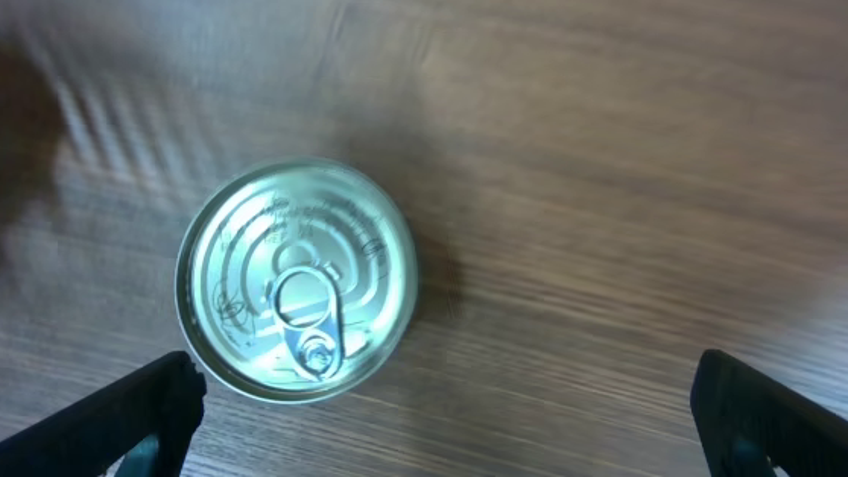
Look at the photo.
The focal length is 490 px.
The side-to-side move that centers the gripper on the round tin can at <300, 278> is 5 cm to the left.
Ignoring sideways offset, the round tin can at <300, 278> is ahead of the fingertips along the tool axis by 6 cm.
